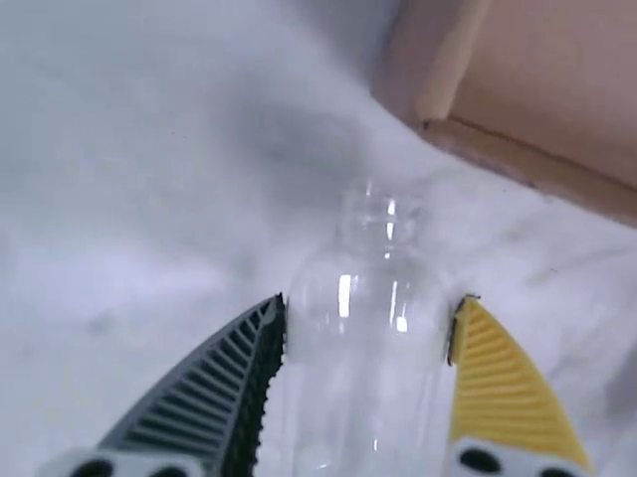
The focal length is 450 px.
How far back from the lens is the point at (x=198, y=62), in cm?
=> Approx. 11.7 cm.
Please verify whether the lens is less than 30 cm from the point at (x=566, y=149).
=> Yes.
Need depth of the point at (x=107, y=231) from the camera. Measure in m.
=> Approx. 0.132 m.
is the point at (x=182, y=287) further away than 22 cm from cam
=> No.
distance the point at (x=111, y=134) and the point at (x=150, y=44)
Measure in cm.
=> Approx. 2.6 cm.
